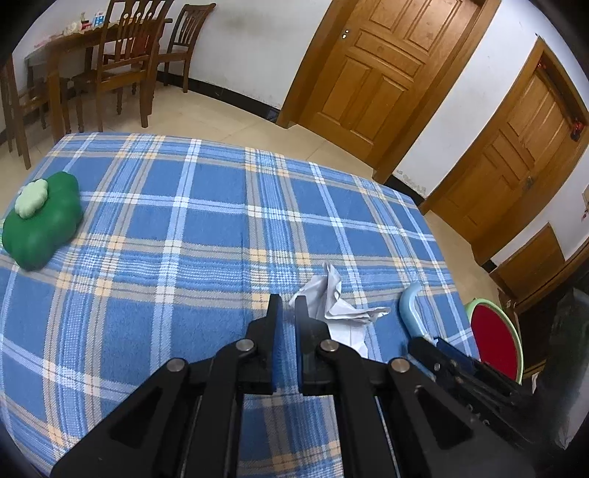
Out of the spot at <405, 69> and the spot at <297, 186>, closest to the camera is the spot at <297, 186>.
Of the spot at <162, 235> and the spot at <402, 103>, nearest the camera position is the spot at <162, 235>.
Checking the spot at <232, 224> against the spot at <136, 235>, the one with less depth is the spot at <136, 235>.
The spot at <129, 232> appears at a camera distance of 0.140 m.
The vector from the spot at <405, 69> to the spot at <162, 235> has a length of 1.848 m.
